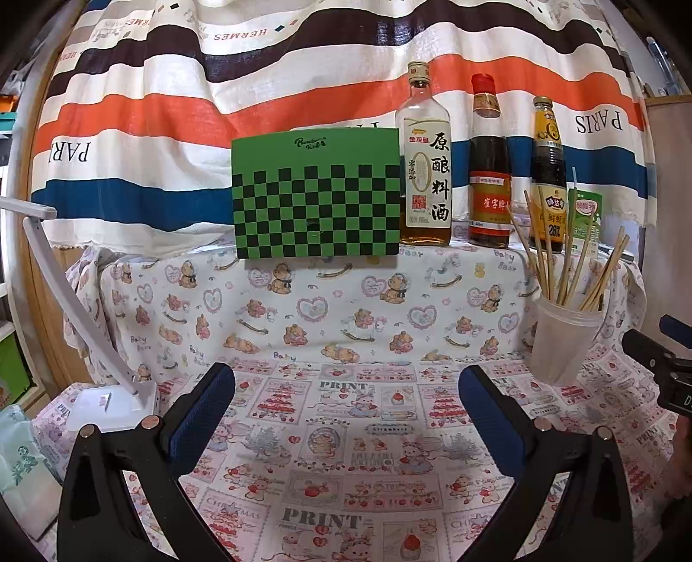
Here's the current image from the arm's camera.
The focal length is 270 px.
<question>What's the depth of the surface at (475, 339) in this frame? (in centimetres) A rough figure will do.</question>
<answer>32cm</answer>
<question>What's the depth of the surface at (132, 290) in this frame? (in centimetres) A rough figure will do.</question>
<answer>31cm</answer>
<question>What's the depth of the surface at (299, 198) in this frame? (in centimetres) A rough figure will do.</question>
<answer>25cm</answer>
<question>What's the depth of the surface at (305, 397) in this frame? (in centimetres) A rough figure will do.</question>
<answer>27cm</answer>
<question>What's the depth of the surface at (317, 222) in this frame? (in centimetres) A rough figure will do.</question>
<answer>26cm</answer>
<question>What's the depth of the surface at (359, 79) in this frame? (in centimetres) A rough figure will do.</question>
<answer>29cm</answer>
